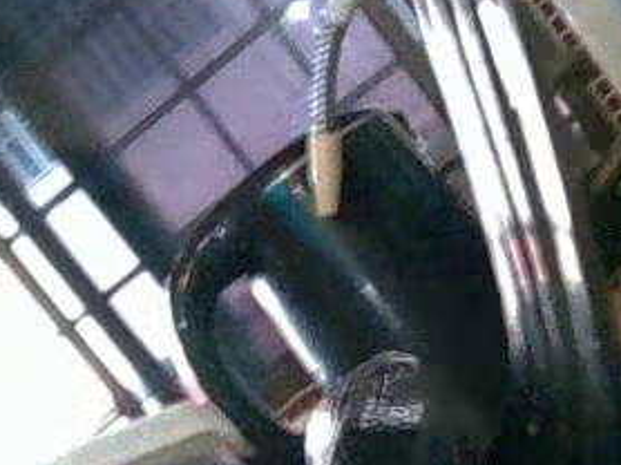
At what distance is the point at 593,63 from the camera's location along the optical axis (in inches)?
34.48

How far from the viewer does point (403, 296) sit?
524mm

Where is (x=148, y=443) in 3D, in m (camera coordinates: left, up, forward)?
(0.030, -0.040, 0.170)

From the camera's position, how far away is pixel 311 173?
1.651 feet

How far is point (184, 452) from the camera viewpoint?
0.166 m

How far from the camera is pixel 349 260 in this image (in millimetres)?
524

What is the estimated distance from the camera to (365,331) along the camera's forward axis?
52.6cm

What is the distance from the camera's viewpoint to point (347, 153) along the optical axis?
51.5 cm

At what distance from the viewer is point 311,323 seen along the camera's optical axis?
1.776 ft

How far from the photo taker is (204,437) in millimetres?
170
